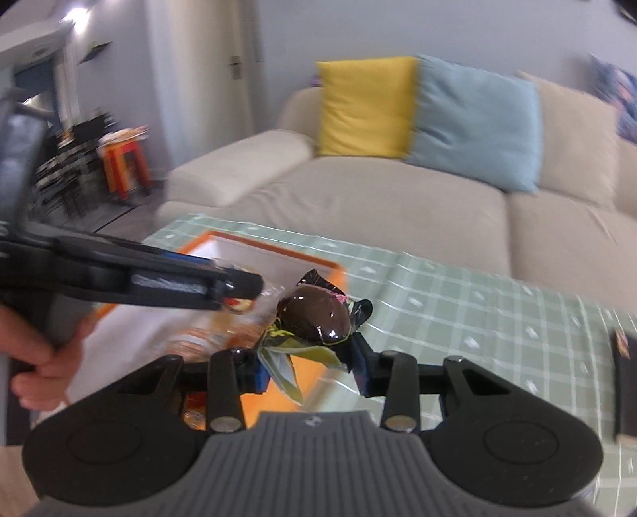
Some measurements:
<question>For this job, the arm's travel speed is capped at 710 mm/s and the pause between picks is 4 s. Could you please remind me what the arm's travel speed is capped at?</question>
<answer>710 mm/s</answer>
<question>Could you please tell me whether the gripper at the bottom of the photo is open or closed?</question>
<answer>Closed around an object</answer>
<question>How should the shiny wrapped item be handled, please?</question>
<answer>Gently, without crushing it</answer>
<question>Which sits in front relative to the camera, the dark foil-wrapped chocolate at <317, 320> or the point at <73, 171>?</question>
<answer>dark foil-wrapped chocolate at <317, 320></answer>
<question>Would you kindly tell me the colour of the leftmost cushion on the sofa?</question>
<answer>The leftmost cushion is yellow.</answer>
